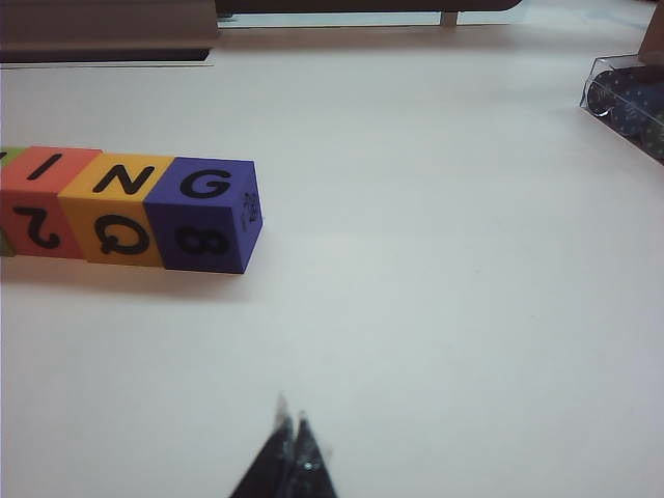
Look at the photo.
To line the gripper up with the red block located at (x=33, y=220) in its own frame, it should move 7 inches left and 2 inches down.
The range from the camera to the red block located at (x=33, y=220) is 11 inches.
